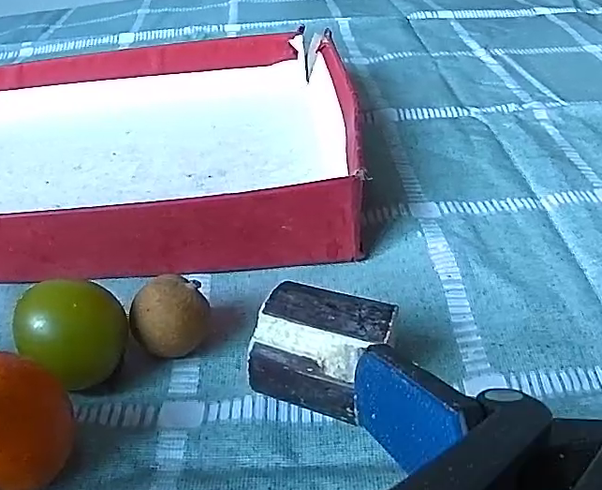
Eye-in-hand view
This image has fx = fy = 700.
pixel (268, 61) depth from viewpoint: 40.6 cm
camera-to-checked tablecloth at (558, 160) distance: 32.1 cm
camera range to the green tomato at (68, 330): 19.2 cm
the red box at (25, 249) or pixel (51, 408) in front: pixel (51, 408)
